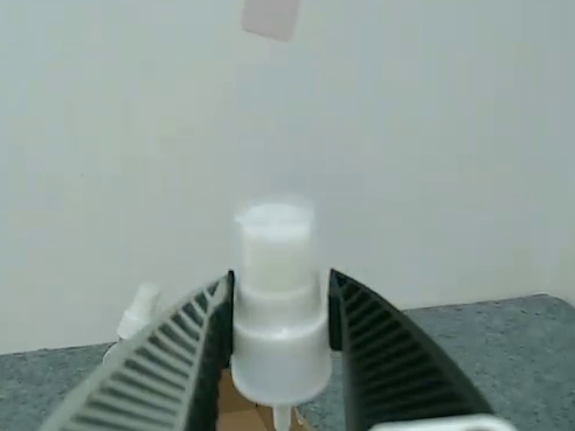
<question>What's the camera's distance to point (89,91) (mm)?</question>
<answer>502 mm</answer>
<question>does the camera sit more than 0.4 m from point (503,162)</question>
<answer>Yes</answer>
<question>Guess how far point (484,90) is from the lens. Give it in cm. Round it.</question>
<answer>65 cm</answer>
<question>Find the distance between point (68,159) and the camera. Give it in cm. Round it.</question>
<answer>52 cm</answer>
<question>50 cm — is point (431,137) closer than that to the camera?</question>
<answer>No</answer>
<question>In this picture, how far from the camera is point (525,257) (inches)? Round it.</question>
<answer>32 in</answer>
